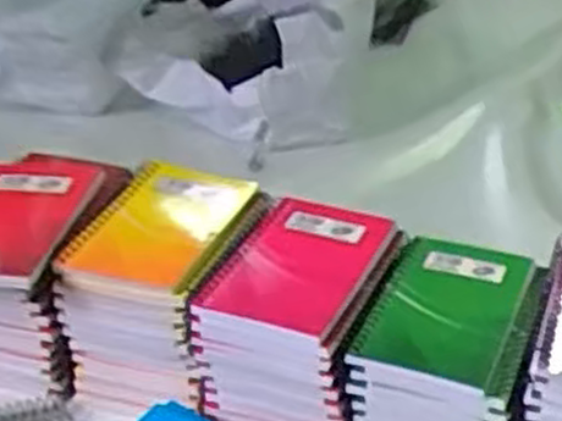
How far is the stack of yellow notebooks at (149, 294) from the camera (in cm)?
63.9
